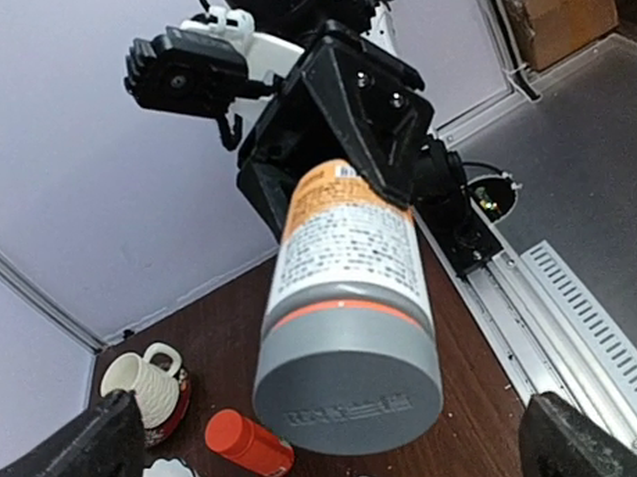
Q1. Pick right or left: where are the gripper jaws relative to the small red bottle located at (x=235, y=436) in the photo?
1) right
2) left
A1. 1) right

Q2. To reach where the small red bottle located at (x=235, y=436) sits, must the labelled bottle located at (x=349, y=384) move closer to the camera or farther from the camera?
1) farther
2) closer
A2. 1) farther

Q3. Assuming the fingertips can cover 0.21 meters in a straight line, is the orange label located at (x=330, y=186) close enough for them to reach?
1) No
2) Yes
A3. 2) Yes

